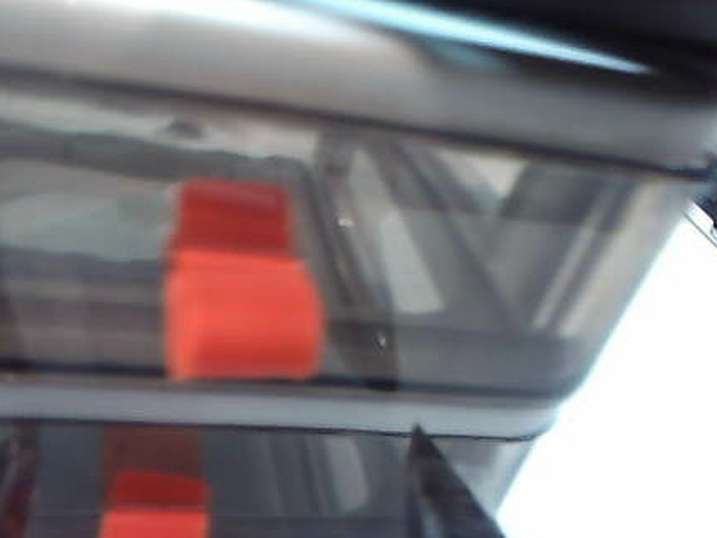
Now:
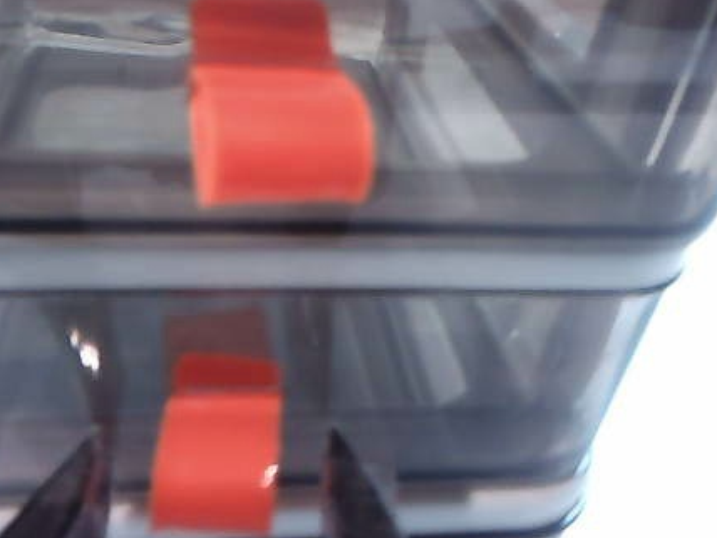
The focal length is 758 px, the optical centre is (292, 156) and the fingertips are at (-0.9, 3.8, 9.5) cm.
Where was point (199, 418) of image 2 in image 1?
[135, 532]
